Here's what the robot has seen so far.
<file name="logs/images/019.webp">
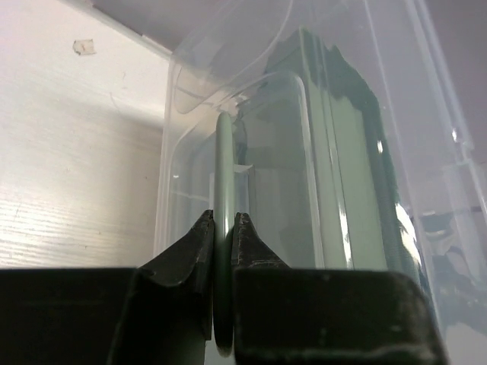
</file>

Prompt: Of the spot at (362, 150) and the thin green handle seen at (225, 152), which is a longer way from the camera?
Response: the spot at (362, 150)

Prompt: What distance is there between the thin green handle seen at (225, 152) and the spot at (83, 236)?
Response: 28.9 cm

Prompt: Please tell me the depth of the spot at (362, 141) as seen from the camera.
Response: 18.6 cm

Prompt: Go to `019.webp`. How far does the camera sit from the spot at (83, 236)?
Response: 32.6 cm

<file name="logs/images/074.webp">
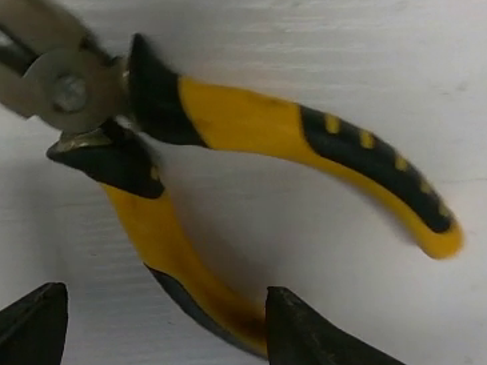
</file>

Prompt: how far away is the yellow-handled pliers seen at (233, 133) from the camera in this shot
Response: 11.6 cm

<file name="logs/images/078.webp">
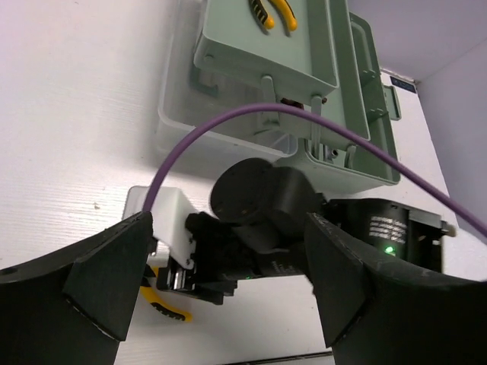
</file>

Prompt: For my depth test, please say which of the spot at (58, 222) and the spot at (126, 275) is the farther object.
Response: the spot at (58, 222)

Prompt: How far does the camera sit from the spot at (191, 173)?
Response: 48.9 cm

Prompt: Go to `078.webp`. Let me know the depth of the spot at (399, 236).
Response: 21.3 cm

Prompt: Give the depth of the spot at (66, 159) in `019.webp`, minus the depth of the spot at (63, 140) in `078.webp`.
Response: -8.7 cm

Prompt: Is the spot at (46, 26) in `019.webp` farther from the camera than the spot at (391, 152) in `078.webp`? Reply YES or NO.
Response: NO

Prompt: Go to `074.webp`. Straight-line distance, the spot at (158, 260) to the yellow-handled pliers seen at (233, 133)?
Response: 3.7 cm

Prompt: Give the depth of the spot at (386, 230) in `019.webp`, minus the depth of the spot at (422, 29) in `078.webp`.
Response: -60.4 cm

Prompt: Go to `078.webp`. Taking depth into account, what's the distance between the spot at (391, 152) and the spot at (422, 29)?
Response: 44.2 cm

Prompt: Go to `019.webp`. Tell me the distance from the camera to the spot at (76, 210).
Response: 32.8 cm

